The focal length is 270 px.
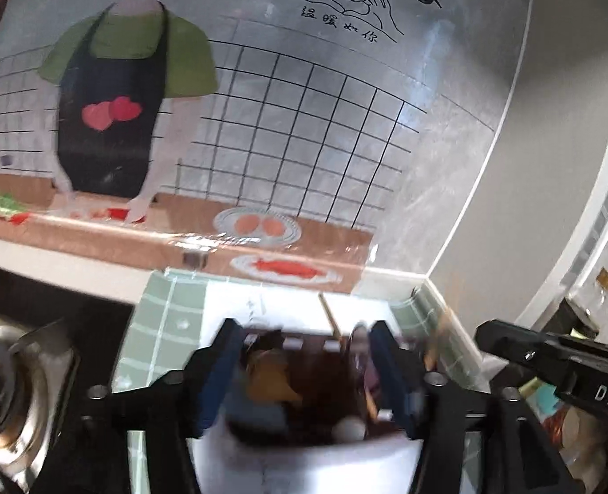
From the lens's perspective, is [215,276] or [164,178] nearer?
[164,178]

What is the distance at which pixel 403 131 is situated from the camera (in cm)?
32.0

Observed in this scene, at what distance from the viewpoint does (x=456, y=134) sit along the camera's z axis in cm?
32.9

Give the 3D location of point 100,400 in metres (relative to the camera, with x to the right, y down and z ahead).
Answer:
(-0.065, 0.048, 0.058)

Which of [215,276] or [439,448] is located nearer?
[439,448]

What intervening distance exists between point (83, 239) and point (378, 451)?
1.546 feet

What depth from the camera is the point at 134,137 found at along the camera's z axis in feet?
0.87

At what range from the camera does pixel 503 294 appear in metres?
0.30

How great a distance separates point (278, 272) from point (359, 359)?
22.0 cm

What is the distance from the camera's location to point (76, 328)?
22.2 centimetres

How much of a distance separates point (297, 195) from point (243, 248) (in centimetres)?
10.4

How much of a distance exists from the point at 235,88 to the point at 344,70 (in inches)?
4.95

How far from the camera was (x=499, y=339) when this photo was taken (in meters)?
0.12

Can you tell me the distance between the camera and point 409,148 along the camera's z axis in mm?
334

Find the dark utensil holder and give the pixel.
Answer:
(303, 397)

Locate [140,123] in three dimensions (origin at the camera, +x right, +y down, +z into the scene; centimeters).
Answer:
(-19.4, -14.7, 25.7)

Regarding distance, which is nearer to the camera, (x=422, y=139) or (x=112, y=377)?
(x=112, y=377)

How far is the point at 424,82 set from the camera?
284mm
